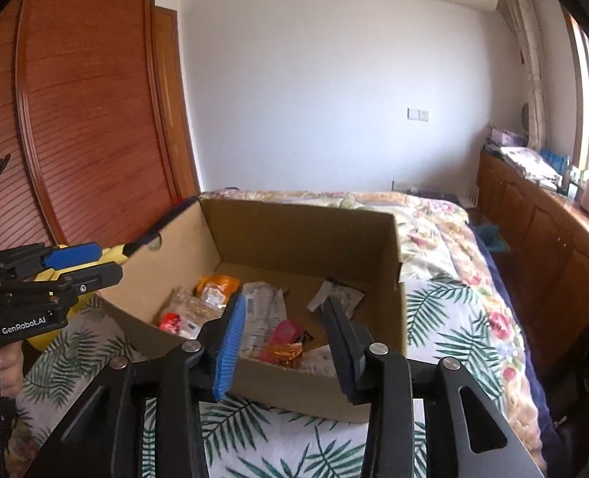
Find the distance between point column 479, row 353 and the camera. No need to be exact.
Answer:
24 centimetres
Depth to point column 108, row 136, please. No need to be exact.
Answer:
74 centimetres
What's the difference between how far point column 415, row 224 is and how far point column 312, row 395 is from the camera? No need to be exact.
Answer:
85 centimetres
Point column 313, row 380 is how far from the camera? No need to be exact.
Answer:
15 centimetres
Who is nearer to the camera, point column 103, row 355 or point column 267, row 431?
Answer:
point column 267, row 431
